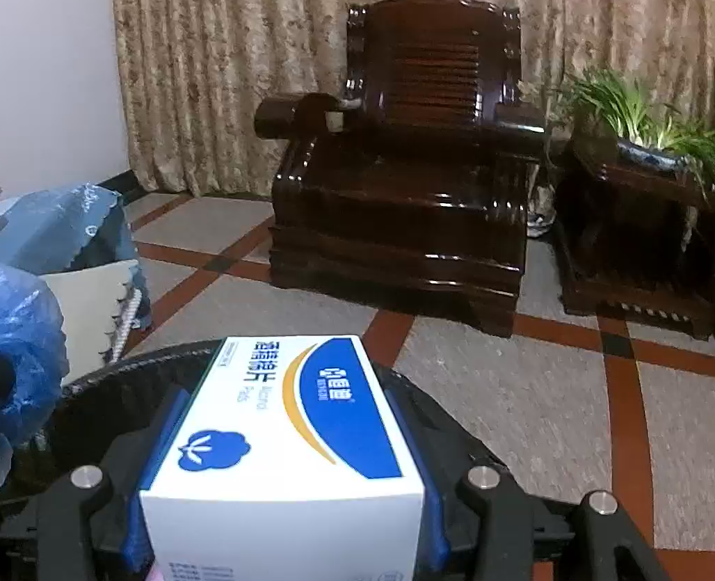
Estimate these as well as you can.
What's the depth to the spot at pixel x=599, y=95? 46.1 inches.
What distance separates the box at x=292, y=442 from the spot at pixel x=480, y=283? 43.7 inches.
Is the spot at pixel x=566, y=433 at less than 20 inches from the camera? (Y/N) N.
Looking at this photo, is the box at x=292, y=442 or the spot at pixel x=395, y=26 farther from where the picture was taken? The spot at pixel x=395, y=26.
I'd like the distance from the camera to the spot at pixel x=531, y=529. 2.5 inches.
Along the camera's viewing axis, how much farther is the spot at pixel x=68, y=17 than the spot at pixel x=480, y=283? 18.2 inches.
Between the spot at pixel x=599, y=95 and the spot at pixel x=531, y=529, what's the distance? 60.5 inches.
